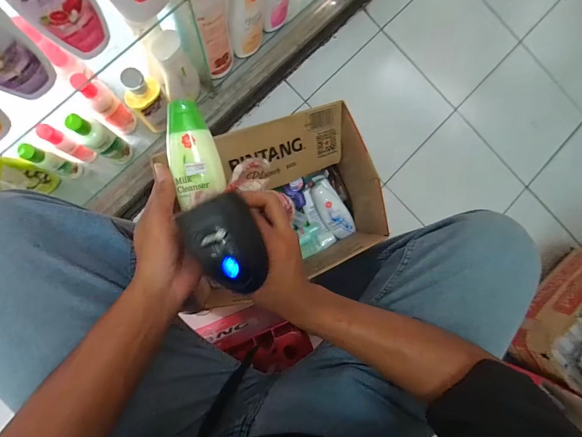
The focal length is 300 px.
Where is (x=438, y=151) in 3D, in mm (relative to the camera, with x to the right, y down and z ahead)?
(492, -221, 993)

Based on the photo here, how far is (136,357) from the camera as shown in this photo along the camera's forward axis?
0.271m

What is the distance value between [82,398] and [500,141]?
1500 mm

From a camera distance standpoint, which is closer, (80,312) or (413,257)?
(80,312)

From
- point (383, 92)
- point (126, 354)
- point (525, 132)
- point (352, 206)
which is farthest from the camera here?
point (525, 132)

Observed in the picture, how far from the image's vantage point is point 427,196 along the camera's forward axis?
1.062 meters

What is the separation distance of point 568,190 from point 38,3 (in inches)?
58.27

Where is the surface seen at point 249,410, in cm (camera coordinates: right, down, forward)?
(-5.0, 23.1, 35.6)

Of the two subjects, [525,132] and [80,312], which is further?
[525,132]

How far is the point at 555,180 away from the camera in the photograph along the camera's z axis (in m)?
1.143

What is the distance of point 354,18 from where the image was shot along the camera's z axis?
0.823 metres

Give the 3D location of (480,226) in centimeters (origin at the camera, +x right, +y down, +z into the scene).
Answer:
(23.0, 1.0, 36.1)

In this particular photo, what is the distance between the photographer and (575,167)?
1.057 meters

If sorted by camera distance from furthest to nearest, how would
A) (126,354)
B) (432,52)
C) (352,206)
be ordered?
1. (432,52)
2. (352,206)
3. (126,354)

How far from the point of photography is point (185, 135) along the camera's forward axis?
0.971 feet

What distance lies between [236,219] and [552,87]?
128.8 centimetres

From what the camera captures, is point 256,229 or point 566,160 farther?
point 566,160

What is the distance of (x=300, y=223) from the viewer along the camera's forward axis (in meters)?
0.597

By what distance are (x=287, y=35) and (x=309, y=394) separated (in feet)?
2.360

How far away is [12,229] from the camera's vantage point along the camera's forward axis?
0.271 meters

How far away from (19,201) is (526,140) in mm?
1439

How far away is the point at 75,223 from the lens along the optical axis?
0.312 meters

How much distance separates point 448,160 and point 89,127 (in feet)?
3.192
